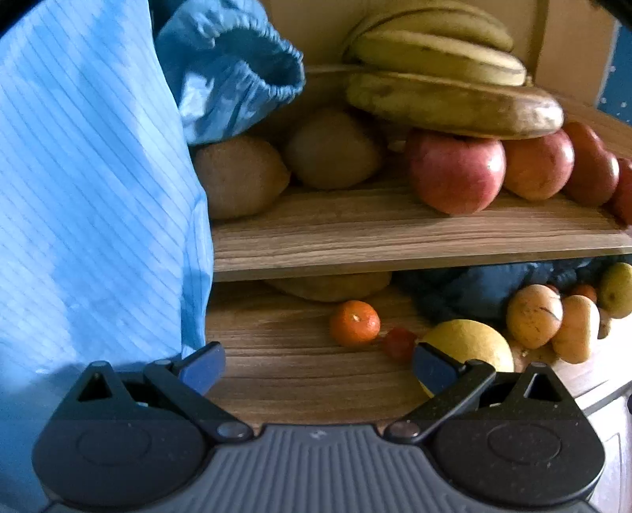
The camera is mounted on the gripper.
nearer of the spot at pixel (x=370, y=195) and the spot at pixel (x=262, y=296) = spot at pixel (x=370, y=195)
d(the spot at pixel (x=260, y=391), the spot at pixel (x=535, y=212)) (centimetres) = 27
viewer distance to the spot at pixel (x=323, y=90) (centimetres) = 18
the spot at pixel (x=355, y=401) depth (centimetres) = 19
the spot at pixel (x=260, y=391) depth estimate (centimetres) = 21
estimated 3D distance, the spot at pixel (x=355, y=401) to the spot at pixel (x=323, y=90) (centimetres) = 23
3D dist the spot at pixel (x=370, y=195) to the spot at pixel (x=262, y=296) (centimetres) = 12
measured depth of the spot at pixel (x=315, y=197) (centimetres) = 22
